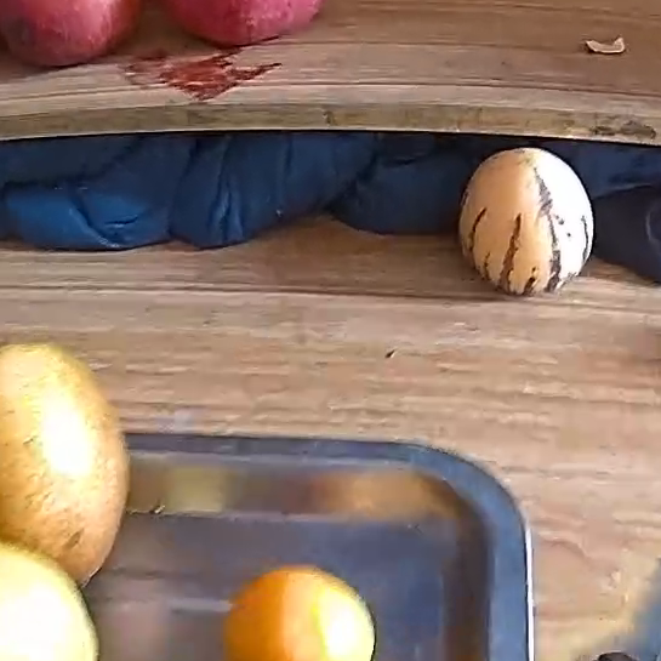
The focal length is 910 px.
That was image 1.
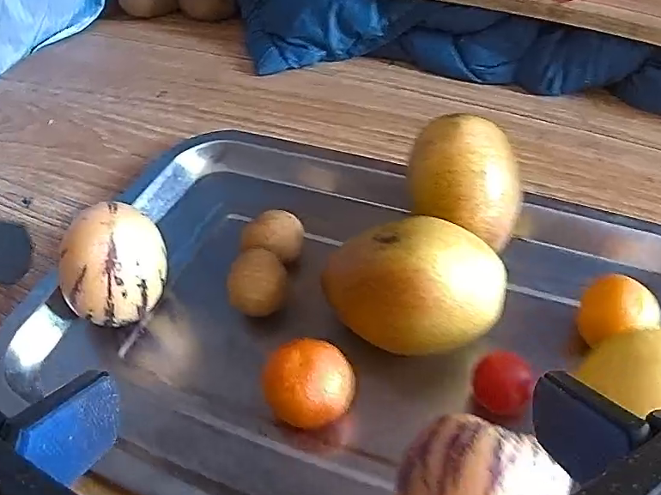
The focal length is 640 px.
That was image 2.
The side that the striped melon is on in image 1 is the right.
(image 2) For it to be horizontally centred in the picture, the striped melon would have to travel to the left.
